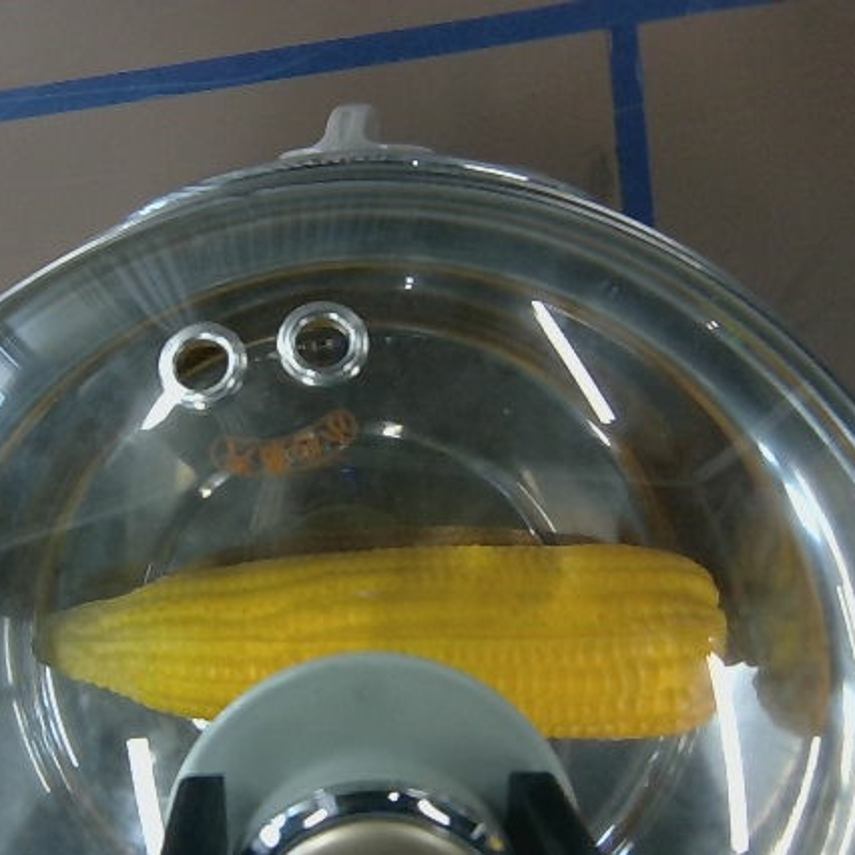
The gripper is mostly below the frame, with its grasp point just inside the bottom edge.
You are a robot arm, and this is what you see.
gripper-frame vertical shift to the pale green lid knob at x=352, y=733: 21 mm up
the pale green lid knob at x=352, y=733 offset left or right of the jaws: 3 mm left
